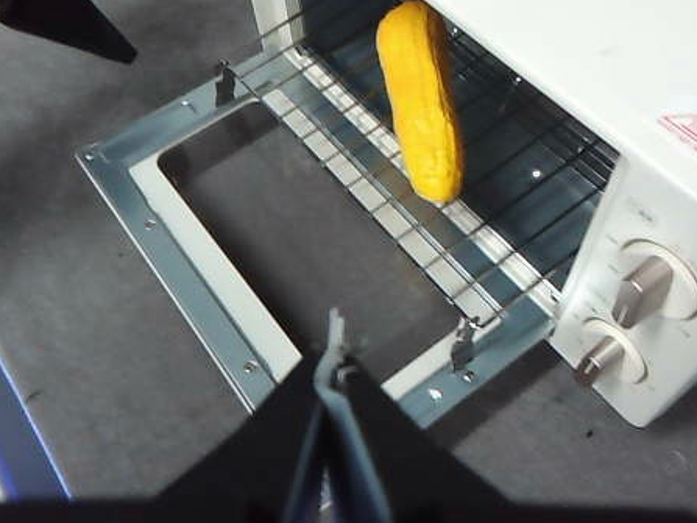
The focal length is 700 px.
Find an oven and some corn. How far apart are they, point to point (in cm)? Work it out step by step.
Oven: at (632, 224), depth ≈ 27.2 cm
Corn: at (413, 53), depth ≈ 39.7 cm
Offset in the image plane ≈ 11.9 cm
Depth offset = 39.7 − 27.2 = 12.5 cm
Straight-line distance = √(offset in the image plane² + depth offset²) = √(11.9² + 12.5²) = 17.3 cm
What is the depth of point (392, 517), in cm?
7.6
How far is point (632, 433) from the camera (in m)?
0.40
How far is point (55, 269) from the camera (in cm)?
48.6
